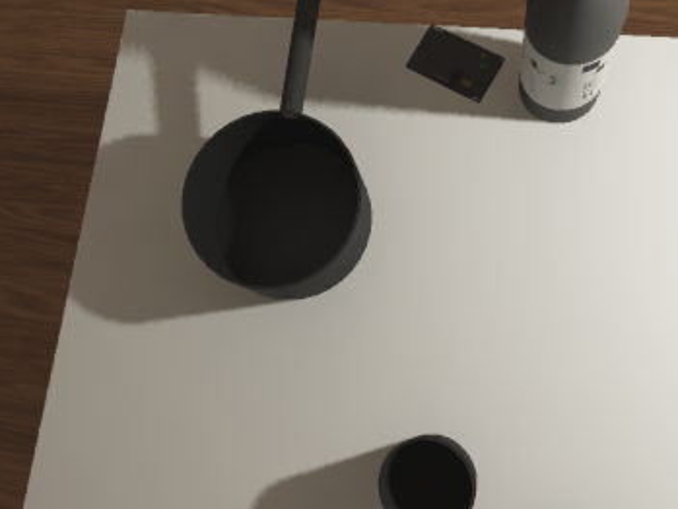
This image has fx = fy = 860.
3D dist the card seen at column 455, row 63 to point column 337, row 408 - 14.4 inches
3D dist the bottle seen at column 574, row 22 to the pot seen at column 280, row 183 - 13.6 inches
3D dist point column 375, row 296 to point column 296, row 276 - 3.2 inches
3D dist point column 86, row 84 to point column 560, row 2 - 50.0 inches
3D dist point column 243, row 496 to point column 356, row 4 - 42.3 inches
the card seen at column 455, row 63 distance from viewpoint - 34.5 inches
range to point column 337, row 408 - 33.0 inches
